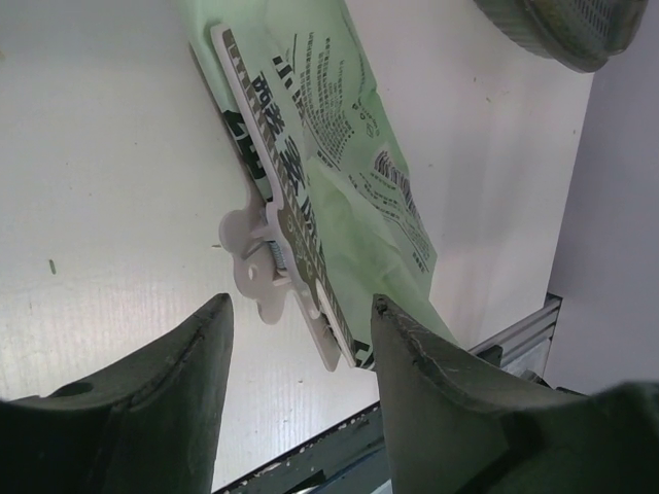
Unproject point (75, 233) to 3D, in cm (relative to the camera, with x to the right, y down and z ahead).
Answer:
(-13.9, -0.8, 23.3)

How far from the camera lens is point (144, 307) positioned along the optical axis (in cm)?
27.1

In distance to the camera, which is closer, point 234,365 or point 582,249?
point 234,365

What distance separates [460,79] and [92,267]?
36.4 cm

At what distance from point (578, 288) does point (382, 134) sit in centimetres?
60.7

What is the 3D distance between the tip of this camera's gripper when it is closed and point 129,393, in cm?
8.6

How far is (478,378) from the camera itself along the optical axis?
0.078 metres

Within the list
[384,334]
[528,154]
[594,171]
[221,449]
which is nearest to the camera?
[384,334]

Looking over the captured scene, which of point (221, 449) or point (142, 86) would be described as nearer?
point (142, 86)

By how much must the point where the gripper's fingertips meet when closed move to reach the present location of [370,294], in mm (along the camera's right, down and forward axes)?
(31, 7, 86)

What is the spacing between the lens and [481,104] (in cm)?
46.4

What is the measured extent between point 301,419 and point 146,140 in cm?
27.9

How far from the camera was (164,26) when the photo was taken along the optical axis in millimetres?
237

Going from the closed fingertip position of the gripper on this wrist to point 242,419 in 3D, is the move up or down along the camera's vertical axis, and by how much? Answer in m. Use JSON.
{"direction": "down", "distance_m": 0.121}

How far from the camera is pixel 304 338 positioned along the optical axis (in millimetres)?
377

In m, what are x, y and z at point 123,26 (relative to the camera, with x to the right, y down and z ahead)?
(-0.108, -0.115, 0.224)

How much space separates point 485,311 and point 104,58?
0.533 meters

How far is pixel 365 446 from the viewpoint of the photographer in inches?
18.92

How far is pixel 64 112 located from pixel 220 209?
0.351ft

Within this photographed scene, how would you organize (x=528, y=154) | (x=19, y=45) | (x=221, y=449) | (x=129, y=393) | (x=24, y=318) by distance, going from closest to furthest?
(x=129, y=393), (x=19, y=45), (x=24, y=318), (x=221, y=449), (x=528, y=154)

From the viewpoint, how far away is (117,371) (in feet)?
0.270

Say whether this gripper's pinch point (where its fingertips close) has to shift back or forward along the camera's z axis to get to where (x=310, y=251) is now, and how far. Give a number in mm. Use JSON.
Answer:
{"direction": "forward", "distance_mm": 39}

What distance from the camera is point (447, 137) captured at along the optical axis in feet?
1.444

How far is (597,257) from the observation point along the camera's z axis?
72.9 centimetres

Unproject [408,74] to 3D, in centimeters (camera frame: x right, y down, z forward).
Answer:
(6.6, -14.7, 38.0)

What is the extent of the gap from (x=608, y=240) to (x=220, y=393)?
755 mm
